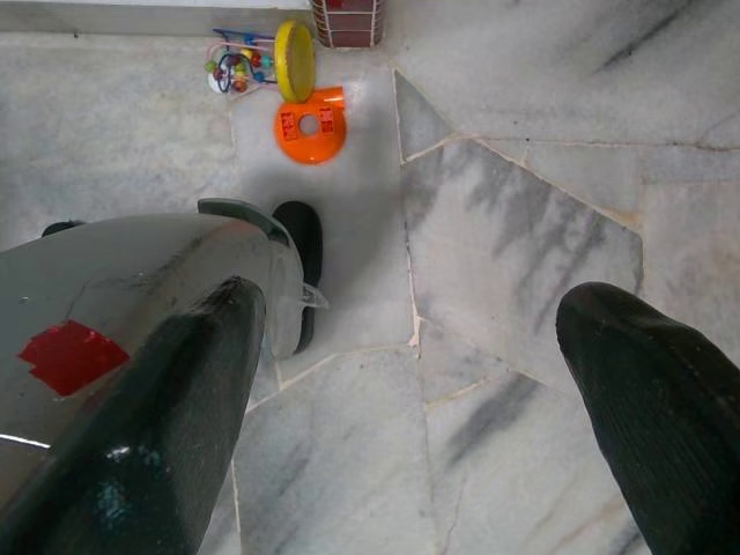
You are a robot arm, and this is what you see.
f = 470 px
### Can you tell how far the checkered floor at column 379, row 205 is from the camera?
This photo doesn't show any checkered floor.

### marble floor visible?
Yes.

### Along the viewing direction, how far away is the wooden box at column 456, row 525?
This image doesn't seem to have a wooden box in it.

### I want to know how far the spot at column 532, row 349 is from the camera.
66.1 cm.

